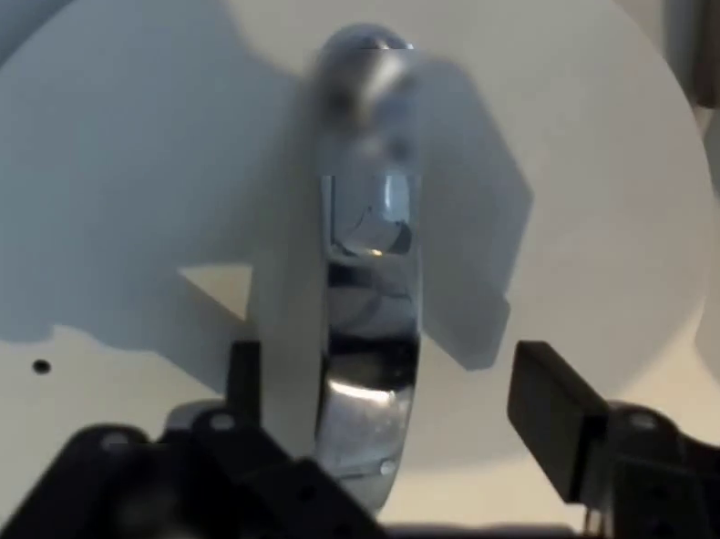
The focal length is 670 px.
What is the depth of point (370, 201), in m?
0.137
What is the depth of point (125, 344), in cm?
16.4
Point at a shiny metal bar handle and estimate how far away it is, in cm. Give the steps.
Position in the image: (370, 178)
Edge pixels: (326, 268), (419, 268)
Size in the image = 419 - 326 = 93 px
True size ≈ 2.0 cm
Depth = focal length * true size / size in the image = 670 * 2.0 / 93 = 14.4 cm
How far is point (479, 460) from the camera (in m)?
0.198
